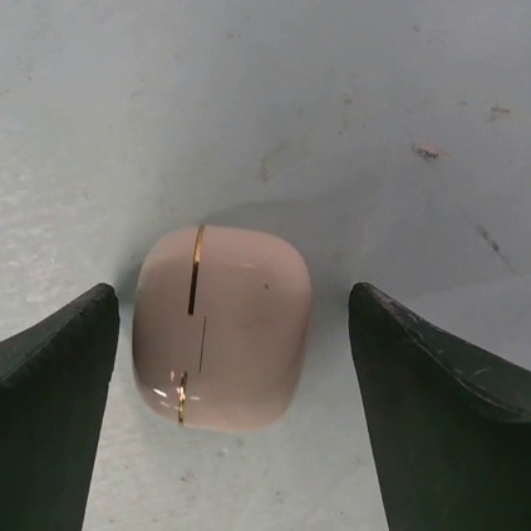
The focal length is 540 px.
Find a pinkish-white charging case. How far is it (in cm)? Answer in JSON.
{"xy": [222, 291], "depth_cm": 12.8}
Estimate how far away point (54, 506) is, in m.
0.10
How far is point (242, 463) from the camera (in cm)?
16.2
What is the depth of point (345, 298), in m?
0.15
